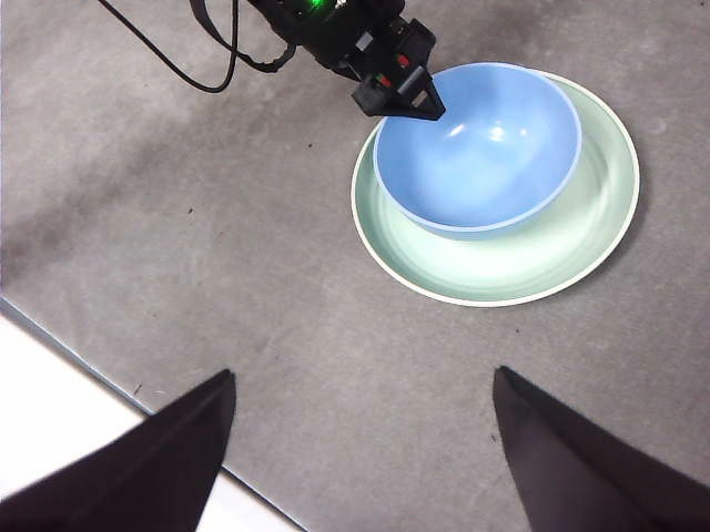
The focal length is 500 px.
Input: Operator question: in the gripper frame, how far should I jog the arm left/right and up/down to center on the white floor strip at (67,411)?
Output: 234 millimeters left; 179 millimeters down
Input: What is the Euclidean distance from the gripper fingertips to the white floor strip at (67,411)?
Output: 370 millimeters
